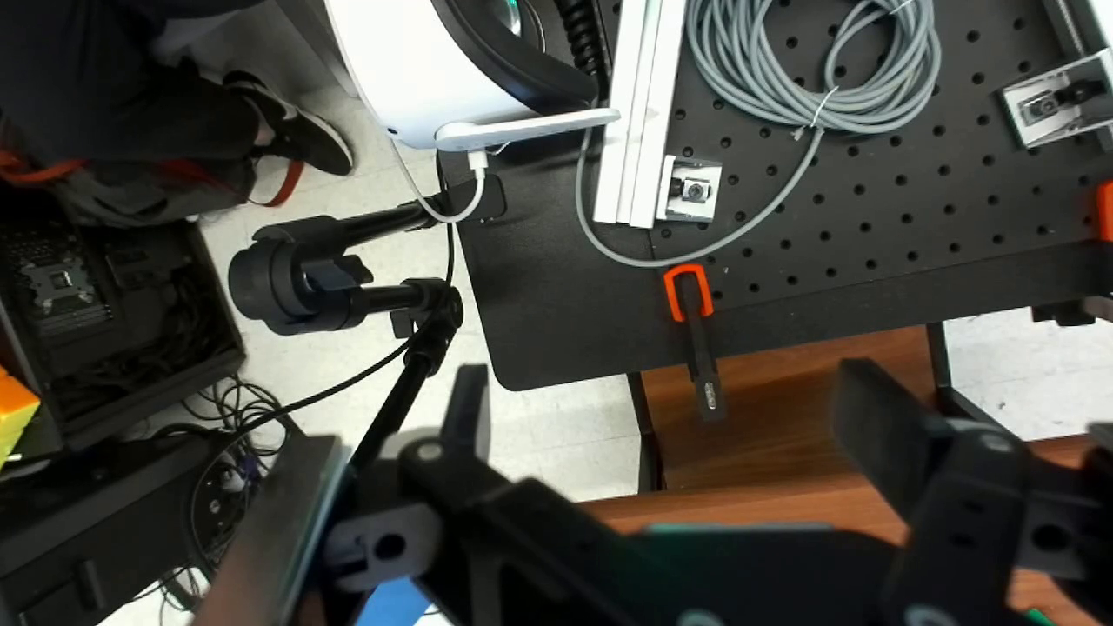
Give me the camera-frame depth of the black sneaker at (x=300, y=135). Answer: 114.7 centimetres.
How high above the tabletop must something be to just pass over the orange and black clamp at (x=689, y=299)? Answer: 4.5 centimetres.
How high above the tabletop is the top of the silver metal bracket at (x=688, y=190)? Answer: 4.1 centimetres.
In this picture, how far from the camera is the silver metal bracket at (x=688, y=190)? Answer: 43.6 centimetres.
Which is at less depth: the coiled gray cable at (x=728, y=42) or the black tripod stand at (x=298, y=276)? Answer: The black tripod stand.
